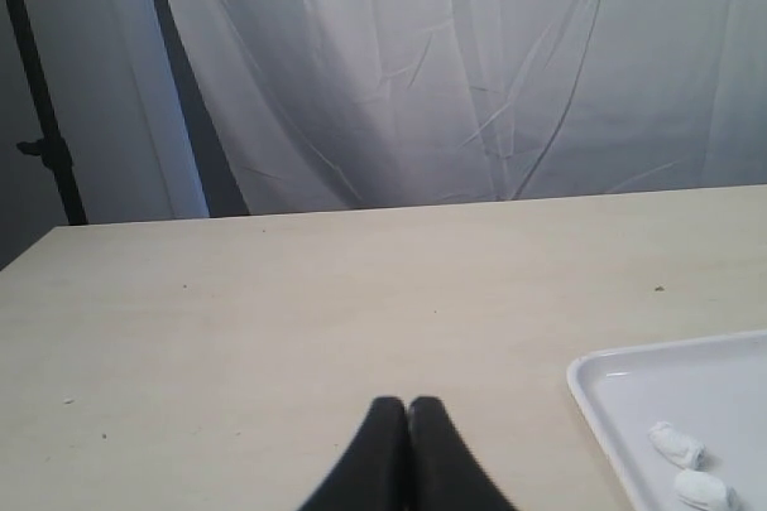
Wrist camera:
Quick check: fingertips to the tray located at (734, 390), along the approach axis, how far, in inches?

approximately 9.4 in

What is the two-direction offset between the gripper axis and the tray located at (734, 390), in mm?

right: 204 mm, then down: 132 mm

